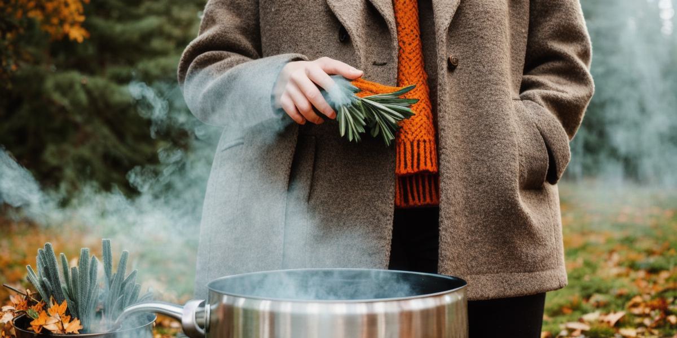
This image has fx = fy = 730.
> What's the distance to the coat pocket at pixel (530, 149) from the camera position? Answer in mm. A rough figure will do.
1109 mm
> Camera-to-sprig of rosemary at pixel (368, 110) range? Answer in mm. A rough figure will do.
1004 mm
> What's the straight distance from the sprig of rosemary at pixel (368, 110) over to the coat pocket at pixel (530, 149)? Answer in mm. A rough figure will do.
277 mm
